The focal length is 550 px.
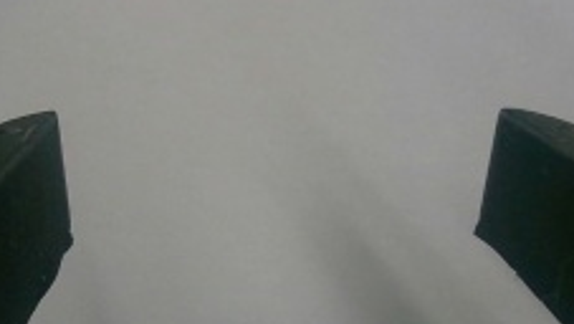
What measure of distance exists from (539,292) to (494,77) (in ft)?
0.353

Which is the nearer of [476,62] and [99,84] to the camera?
[476,62]

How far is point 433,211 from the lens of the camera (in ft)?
0.548

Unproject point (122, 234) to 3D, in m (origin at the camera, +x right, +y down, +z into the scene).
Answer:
(-0.056, 0.024, 0.182)

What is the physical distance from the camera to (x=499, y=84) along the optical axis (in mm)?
184

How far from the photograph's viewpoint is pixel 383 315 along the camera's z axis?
0.155m

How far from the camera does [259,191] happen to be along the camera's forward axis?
181 mm

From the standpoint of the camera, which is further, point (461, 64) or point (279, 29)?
point (279, 29)

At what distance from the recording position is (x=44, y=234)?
87 millimetres

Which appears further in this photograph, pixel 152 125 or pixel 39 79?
pixel 39 79

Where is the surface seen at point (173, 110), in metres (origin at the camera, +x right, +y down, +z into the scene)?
(-0.043, -0.020, 0.204)

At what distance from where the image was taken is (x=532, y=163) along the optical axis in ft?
0.304

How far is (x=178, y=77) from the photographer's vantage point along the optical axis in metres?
0.212

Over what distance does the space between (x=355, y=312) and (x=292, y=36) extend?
106mm

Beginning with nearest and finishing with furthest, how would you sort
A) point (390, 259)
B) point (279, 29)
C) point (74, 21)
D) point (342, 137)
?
point (390, 259), point (342, 137), point (279, 29), point (74, 21)

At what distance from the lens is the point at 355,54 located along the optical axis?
201 millimetres

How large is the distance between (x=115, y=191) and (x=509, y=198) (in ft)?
0.446

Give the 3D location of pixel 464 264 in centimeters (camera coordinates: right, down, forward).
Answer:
(4.9, 2.8, 15.8)

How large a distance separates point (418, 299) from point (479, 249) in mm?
23

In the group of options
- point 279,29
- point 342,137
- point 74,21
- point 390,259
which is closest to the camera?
point 390,259

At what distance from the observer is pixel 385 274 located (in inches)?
6.32

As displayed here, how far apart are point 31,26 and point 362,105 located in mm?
160
